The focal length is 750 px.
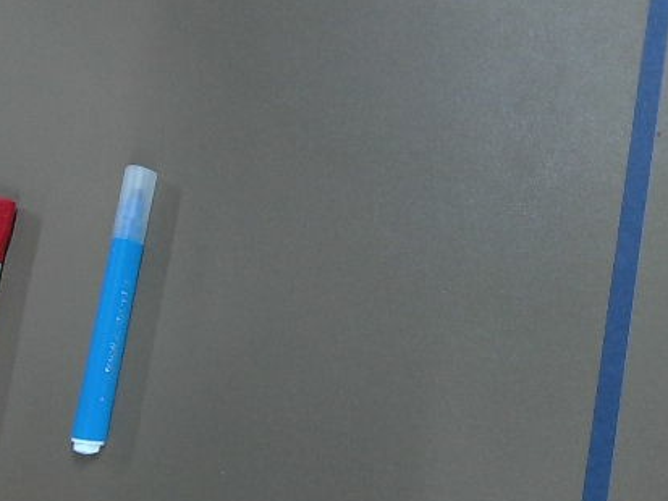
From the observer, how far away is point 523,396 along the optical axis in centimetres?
32.6

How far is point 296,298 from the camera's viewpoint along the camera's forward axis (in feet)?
1.120

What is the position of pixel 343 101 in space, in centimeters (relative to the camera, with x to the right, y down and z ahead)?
(0.4, -7.1, 36.1)

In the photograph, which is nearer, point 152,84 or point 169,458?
point 169,458

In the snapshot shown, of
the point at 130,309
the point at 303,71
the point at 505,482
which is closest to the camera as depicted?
the point at 505,482

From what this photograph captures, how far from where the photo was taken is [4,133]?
1.210 ft

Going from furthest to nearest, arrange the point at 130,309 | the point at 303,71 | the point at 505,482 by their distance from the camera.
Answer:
the point at 303,71, the point at 130,309, the point at 505,482

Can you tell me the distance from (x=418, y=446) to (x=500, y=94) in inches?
6.56

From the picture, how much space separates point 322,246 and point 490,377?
0.095 metres

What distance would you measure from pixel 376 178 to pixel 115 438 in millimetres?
170

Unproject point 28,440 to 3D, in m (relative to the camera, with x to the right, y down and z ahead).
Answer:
(-0.141, 0.088, 0.335)

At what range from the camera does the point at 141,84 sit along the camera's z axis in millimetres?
369

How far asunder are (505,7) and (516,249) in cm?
11.8

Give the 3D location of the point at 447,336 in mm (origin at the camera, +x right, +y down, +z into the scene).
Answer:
(50, 39, 333)

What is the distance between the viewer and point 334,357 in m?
0.334

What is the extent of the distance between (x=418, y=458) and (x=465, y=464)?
20 mm

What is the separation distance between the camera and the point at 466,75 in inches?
14.15

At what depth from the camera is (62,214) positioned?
0.358 metres

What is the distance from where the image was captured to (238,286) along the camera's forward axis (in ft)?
1.129

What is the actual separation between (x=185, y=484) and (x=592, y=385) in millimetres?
184

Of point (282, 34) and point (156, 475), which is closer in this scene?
point (156, 475)

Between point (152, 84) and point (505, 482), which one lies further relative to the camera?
point (152, 84)

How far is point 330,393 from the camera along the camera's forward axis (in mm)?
331
